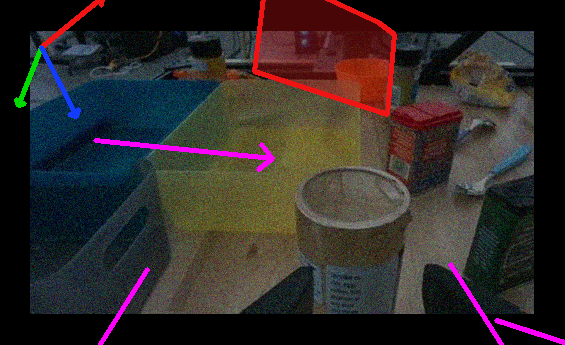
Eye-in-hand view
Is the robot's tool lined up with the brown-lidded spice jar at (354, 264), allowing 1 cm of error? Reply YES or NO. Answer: NO
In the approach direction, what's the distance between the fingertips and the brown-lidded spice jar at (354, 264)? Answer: 6.0 cm
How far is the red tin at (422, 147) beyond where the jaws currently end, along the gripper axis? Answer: 25.7 cm
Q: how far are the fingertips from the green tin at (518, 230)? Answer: 16.9 cm
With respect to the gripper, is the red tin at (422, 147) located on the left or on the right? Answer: Right
